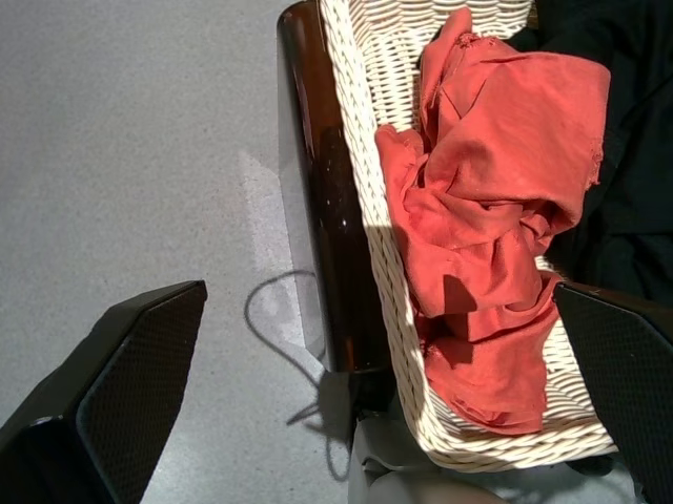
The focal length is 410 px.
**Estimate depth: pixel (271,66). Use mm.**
roughly 670 millimetres

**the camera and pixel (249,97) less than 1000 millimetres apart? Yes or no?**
yes

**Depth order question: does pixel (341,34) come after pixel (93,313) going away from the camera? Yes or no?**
no

